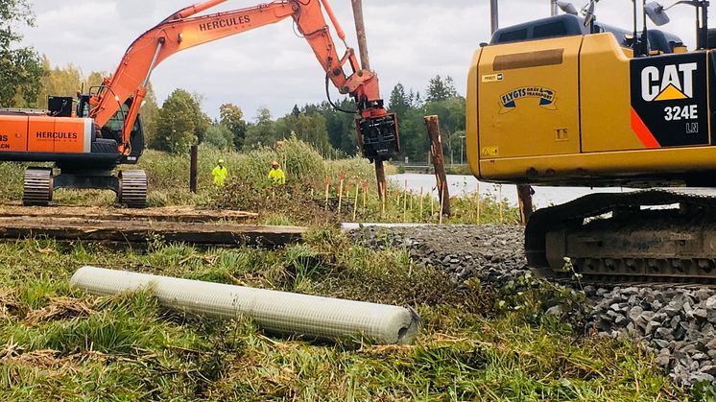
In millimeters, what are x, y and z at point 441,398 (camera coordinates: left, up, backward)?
(-438, -1043, -4305)

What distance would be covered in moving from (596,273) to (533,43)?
1.85m

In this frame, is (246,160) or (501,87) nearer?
(501,87)

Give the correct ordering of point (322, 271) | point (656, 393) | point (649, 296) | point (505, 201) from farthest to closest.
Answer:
point (505, 201)
point (322, 271)
point (649, 296)
point (656, 393)

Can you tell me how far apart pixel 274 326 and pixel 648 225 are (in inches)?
112

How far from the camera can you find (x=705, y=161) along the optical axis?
18.1 ft

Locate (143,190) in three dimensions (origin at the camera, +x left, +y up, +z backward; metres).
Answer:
(4.06, 0.20, -15.42)

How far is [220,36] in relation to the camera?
16828 mm

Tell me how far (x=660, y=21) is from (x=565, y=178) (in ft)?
4.50

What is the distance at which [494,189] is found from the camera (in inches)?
673

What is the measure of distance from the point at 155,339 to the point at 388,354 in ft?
4.98

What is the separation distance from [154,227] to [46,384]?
4652mm

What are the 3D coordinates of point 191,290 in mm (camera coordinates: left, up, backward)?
(1237, -663, -6059)

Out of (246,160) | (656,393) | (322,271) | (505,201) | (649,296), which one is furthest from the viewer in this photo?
(246,160)

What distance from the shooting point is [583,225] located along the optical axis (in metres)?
6.50

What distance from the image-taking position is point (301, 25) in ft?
55.0

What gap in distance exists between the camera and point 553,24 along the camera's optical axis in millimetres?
6227

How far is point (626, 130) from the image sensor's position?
5.72 m

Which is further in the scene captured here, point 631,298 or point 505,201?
point 505,201

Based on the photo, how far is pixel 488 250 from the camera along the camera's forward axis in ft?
27.5

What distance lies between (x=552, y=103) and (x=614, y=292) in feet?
4.70

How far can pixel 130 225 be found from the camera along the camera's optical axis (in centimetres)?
895

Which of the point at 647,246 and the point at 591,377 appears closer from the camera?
the point at 591,377
